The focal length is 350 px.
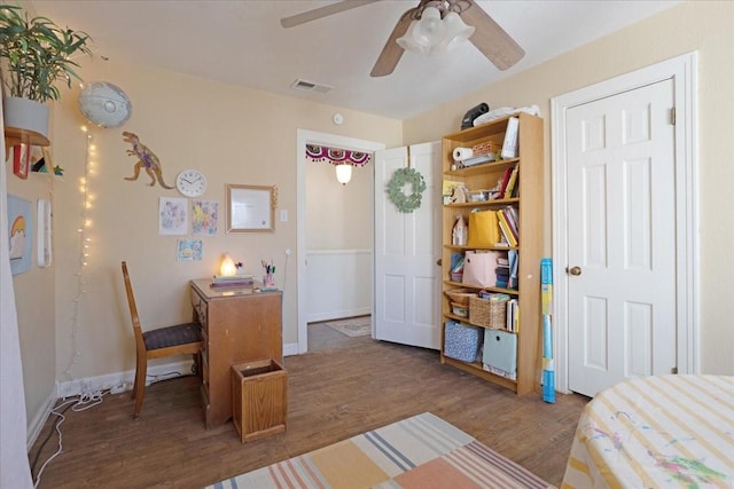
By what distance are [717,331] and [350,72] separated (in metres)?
2.97

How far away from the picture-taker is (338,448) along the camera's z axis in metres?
1.90

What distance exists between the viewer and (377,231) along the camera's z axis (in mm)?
3908

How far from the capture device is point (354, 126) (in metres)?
3.82

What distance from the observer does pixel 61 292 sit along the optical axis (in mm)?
2531

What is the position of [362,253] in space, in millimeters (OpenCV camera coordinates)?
(-59, 135, 5211)

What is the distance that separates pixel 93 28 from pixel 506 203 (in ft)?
10.3

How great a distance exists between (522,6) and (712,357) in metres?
2.27

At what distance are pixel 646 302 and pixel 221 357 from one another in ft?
8.69

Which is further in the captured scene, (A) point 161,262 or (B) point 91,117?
(A) point 161,262

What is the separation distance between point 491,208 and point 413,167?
3.11 ft

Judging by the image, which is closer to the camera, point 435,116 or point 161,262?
point 161,262

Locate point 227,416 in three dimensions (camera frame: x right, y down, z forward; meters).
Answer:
(-0.85, 1.05, 2.15)

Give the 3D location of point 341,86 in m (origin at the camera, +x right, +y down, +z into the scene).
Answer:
(-0.23, -1.42, 3.18)

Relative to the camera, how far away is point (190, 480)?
167 cm

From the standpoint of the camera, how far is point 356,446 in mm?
1922

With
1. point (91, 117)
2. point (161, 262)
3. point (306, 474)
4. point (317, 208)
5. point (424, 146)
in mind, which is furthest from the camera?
point (317, 208)

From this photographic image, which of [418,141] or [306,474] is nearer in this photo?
[306,474]

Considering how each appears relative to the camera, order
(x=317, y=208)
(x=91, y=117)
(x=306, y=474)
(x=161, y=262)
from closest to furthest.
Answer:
(x=306, y=474) → (x=91, y=117) → (x=161, y=262) → (x=317, y=208)

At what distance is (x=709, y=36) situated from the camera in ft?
6.47

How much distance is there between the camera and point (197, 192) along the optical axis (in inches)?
118

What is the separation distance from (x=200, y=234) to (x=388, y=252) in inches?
73.0

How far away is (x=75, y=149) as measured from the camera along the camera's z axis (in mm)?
2561
